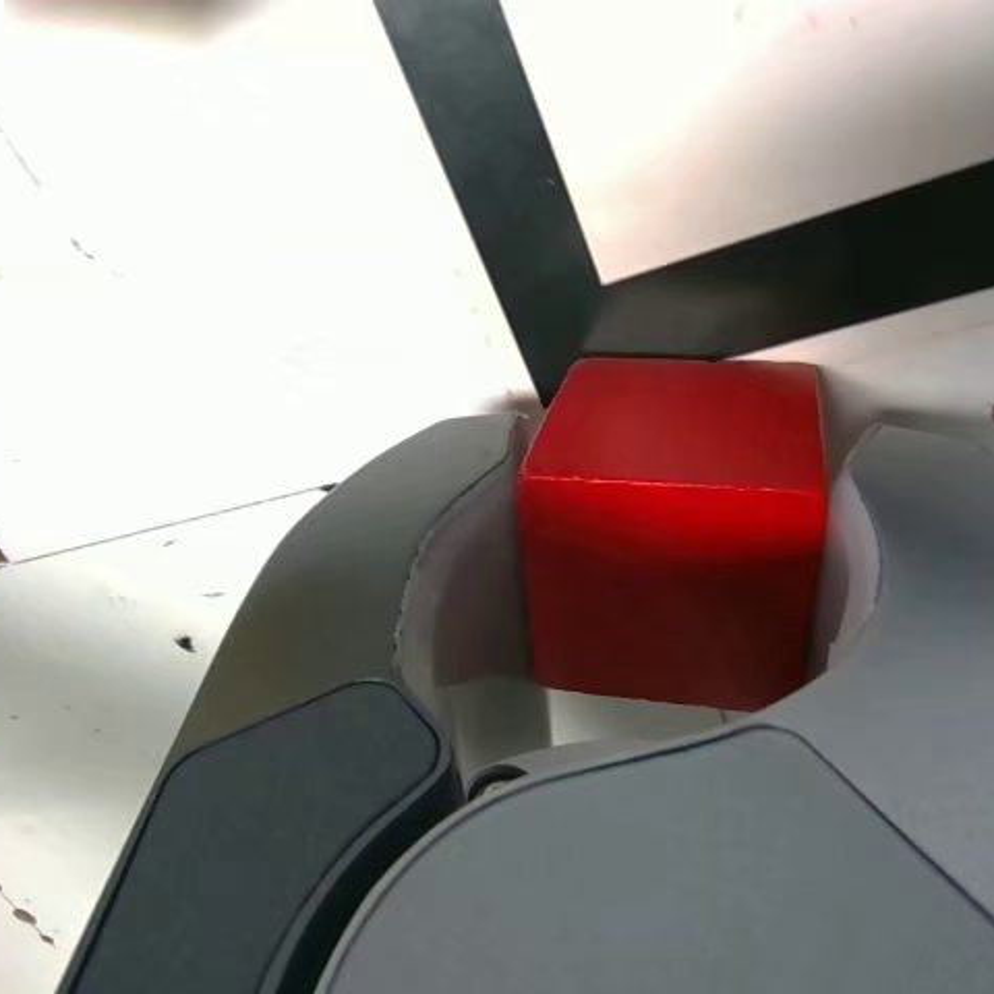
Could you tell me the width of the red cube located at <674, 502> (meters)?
0.039
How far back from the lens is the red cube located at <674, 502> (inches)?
4.0
